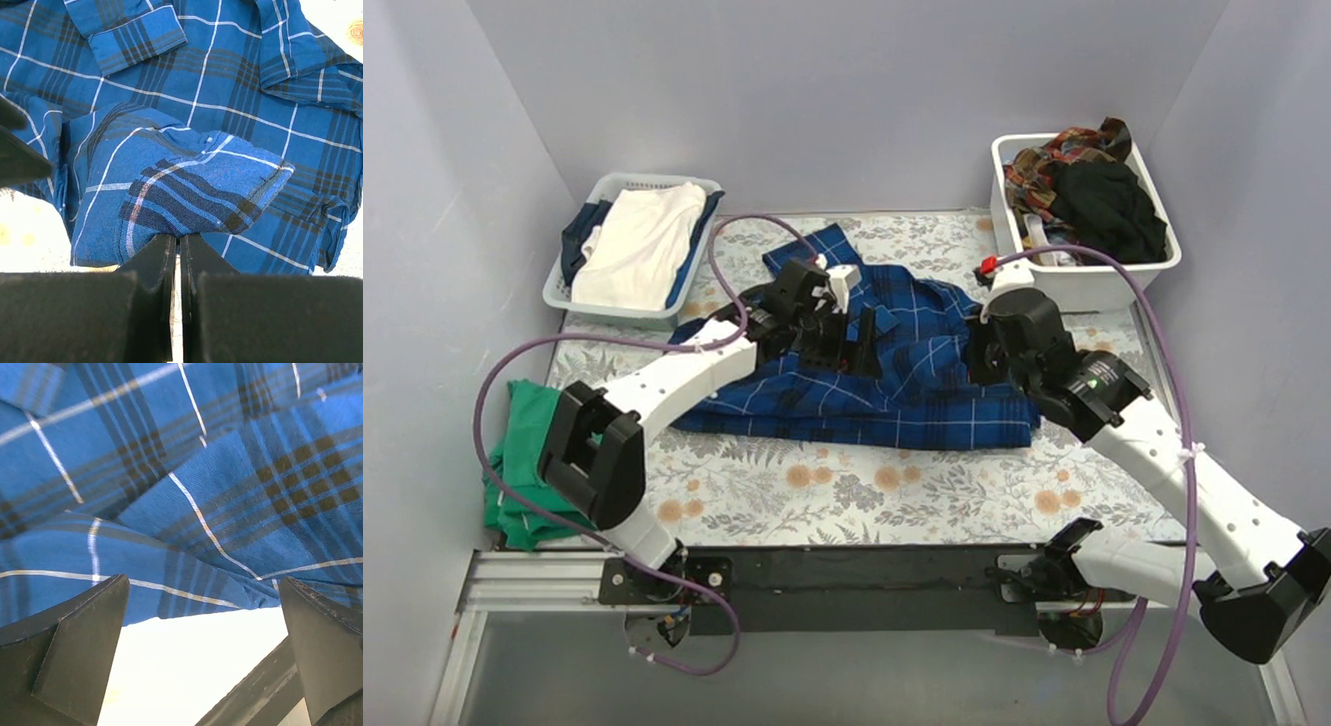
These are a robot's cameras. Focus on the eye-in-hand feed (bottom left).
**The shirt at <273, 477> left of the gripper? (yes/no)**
No

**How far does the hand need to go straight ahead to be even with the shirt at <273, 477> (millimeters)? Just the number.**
51

